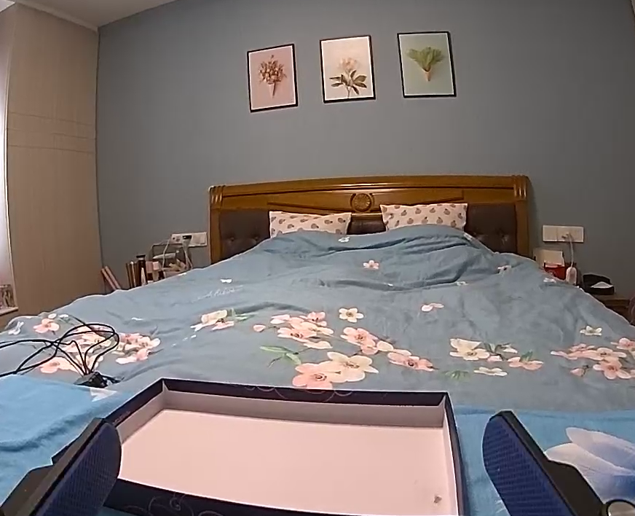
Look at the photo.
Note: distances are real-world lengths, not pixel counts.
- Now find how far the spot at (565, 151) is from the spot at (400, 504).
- Somewhere around 243 cm.
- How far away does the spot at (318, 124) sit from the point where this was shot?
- That's 249 cm.
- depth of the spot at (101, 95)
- Approximately 281 cm.
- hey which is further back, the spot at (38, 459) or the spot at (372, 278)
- The spot at (372, 278) is the more distant one.
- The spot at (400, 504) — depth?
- It's 28 cm away.
